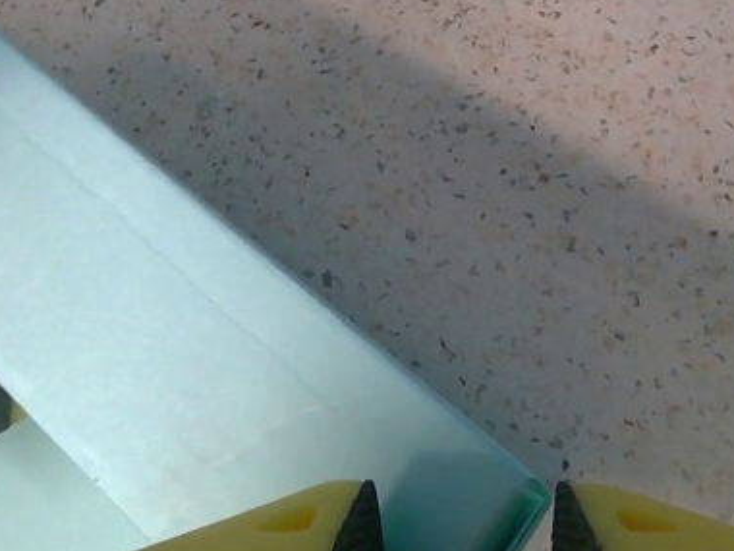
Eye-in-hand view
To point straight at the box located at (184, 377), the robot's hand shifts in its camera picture up.
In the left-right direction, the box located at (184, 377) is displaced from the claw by 0.038 metres left.
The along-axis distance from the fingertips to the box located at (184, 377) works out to 0.015 metres.
